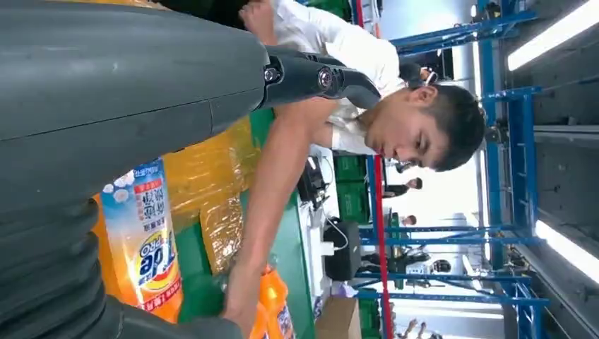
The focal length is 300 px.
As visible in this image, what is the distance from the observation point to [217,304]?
515mm

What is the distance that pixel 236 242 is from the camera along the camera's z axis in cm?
57.3

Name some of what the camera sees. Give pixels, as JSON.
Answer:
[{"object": "blue Tide label", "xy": [144, 241]}, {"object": "yellow sheet", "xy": [208, 170]}]

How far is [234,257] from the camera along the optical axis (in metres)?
0.560
